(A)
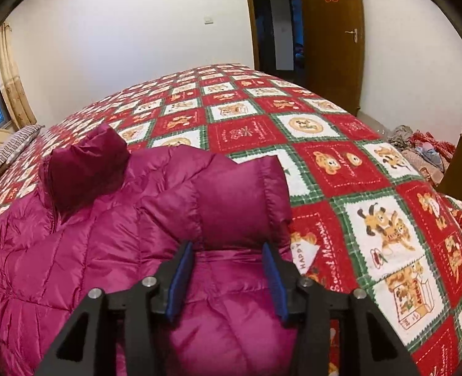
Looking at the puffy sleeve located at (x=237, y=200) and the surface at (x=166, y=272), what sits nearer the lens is the surface at (x=166, y=272).
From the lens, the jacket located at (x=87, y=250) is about 110mm away.
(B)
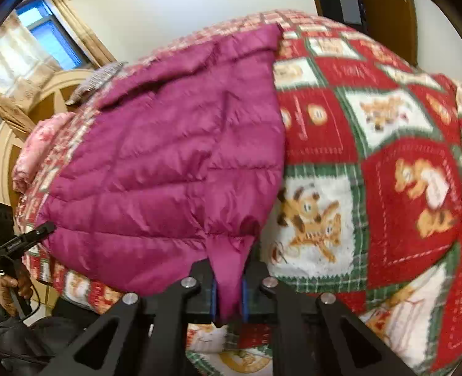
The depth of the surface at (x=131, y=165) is 175mm.
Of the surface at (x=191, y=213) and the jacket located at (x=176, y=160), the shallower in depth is the surface at (x=191, y=213).
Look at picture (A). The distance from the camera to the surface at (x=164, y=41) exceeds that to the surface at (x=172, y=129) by 984mm.
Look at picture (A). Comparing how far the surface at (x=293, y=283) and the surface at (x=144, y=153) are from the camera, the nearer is the surface at (x=293, y=283).
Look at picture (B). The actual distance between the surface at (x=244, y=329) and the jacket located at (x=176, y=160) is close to 144mm.
